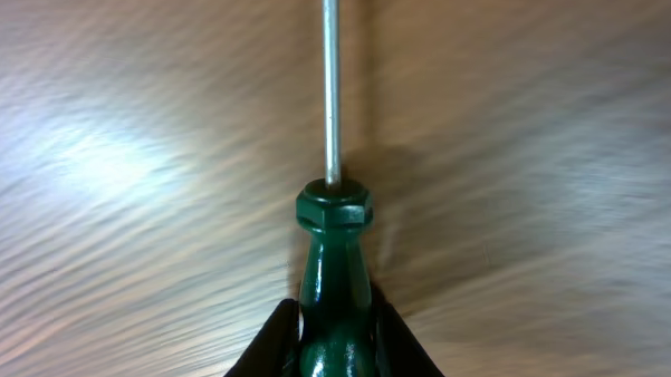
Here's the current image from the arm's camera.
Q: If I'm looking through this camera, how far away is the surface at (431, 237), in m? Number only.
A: 0.085
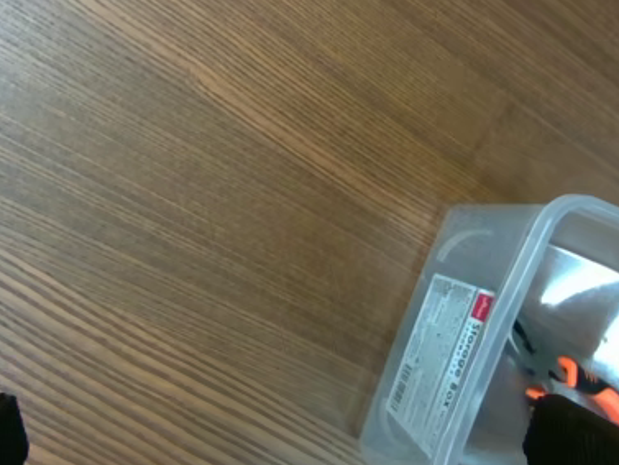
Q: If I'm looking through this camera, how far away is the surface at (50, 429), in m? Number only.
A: 0.276
